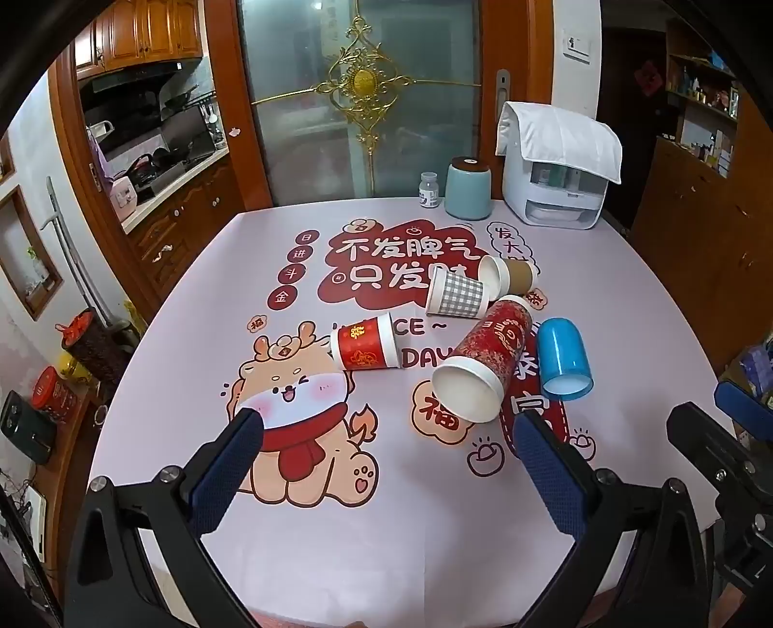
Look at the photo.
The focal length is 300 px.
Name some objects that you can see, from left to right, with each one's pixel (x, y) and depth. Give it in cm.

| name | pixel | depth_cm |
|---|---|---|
| red paper cup | [369, 344] | 35.3 |
| small white bottle | [428, 189] | 67.5 |
| checkered paper cup | [450, 294] | 40.9 |
| teal canister | [467, 196] | 61.5 |
| red paper cup | [472, 383] | 35.4 |
| checkered paper cup | [502, 277] | 42.3 |
| white cloth | [544, 133] | 45.6 |
| small white bottle | [544, 173] | 54.6 |
| white storage box | [560, 164] | 48.4 |
| blue plastic cup | [565, 371] | 30.6 |
| small white bottle | [574, 177] | 53.9 |

